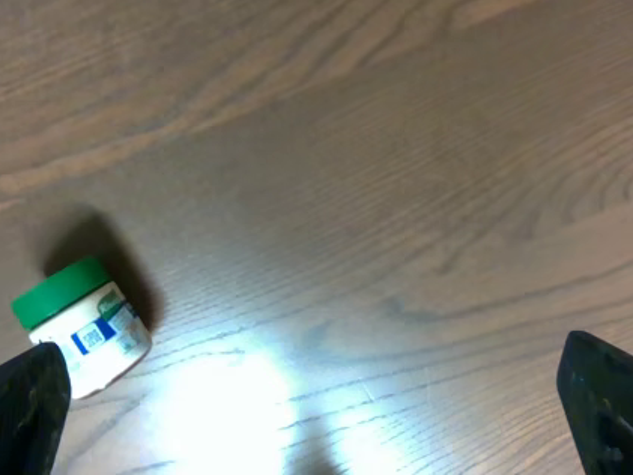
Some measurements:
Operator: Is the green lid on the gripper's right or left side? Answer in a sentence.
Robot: The answer is left.
